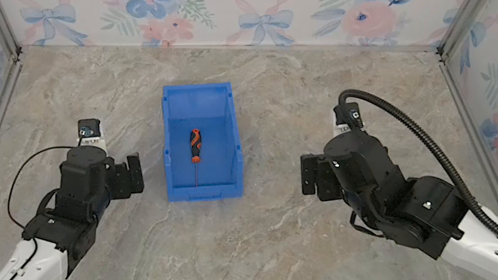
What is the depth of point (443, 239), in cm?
49.7
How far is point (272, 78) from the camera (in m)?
1.166
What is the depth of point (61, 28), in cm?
121.2
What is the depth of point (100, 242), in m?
0.896
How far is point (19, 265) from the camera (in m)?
0.538
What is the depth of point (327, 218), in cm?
92.7
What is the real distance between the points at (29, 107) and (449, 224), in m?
0.935
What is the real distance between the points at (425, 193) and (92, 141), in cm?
49.2
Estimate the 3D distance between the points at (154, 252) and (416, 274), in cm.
50.2
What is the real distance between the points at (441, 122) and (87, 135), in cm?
82.7
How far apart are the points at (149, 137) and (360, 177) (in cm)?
58.8
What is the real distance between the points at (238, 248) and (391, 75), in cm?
61.1
